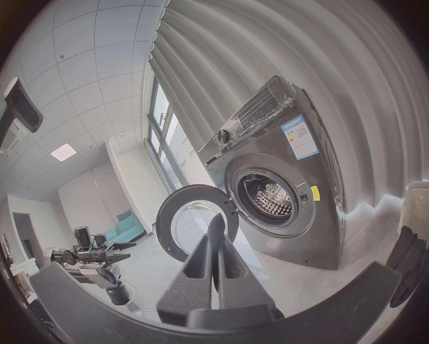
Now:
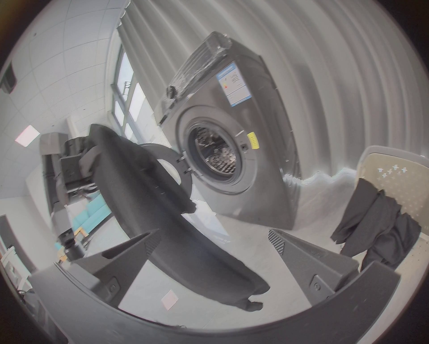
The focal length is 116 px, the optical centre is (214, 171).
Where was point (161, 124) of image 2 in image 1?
[207, 164]
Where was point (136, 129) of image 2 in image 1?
[171, 156]
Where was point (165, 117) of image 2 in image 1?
[214, 159]
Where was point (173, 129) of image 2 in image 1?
[223, 171]
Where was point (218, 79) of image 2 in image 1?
[283, 131]
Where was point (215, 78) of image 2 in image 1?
[280, 130]
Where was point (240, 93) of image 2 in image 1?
[307, 148]
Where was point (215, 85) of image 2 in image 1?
[280, 136]
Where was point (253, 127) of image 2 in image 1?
[315, 180]
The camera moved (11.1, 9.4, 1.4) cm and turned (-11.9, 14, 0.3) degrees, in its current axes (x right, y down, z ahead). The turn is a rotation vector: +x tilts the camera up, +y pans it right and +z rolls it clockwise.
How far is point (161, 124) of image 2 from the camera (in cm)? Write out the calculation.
In image 1: (207, 164)
Lens distortion: too large to triangulate
Estimated depth ≈ 61.5 cm
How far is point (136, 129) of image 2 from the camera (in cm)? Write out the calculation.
In image 1: (171, 156)
Lens distortion: too large to triangulate
Estimated depth ≈ 234.3 cm
